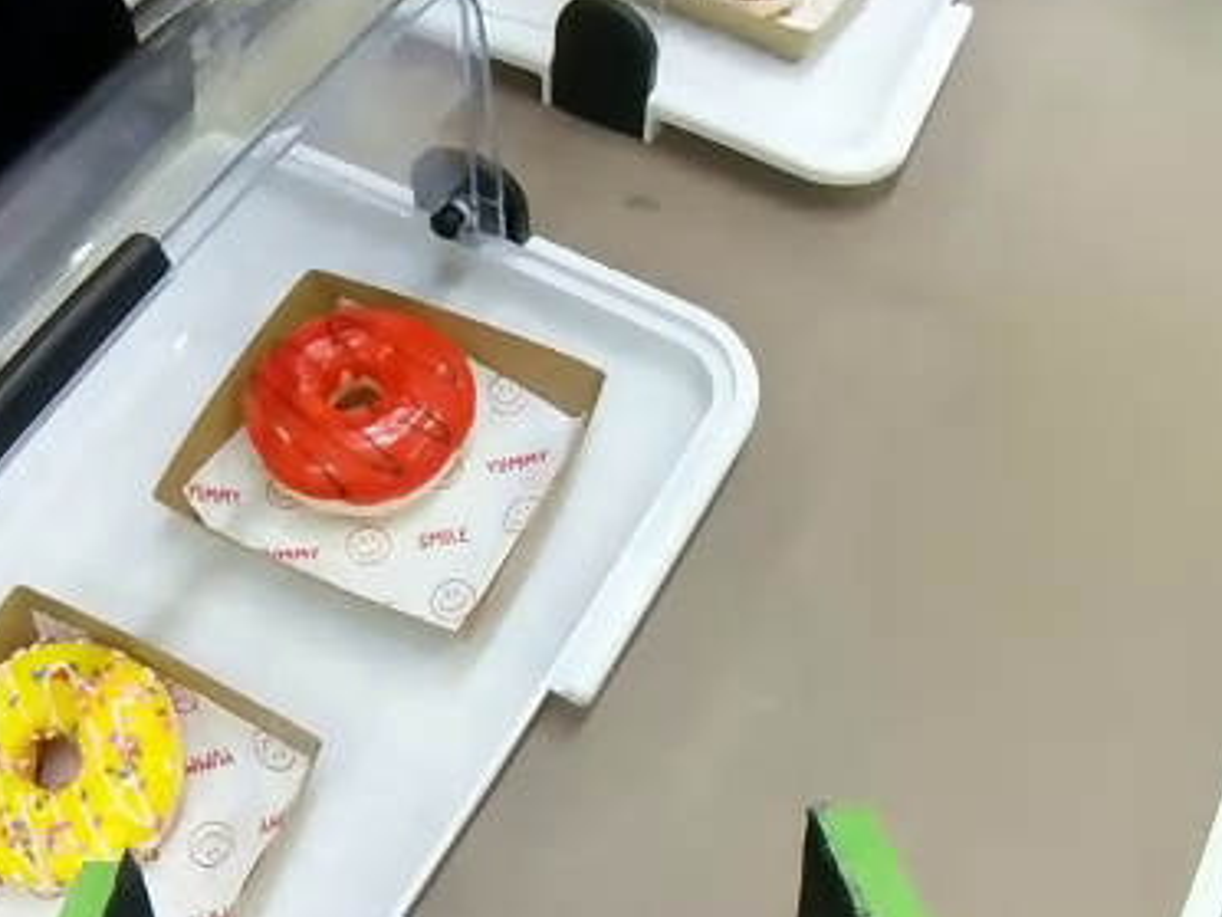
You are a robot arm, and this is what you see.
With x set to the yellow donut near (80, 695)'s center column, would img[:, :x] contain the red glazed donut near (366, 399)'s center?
no
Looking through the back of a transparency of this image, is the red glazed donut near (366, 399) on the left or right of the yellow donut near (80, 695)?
left
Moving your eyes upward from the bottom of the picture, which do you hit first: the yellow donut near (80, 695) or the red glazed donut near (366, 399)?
the yellow donut
